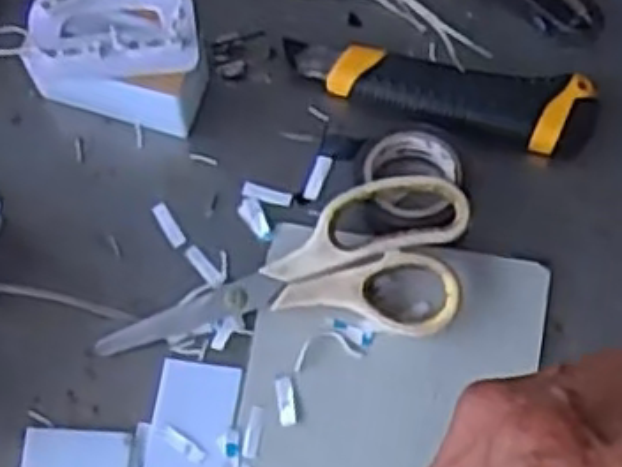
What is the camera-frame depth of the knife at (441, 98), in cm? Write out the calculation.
Opposite edges: (288, 62), (599, 104)
Actual span across the view ≈ 16.3 cm
Span in pixels = √((599 − 288)² + (104 − 62)²) = 314 px
Focal length ≈ 1070 px
Depth = focal length × actual span / span in pixels = 1070 × 16.3 / 314 = 55.5 cm
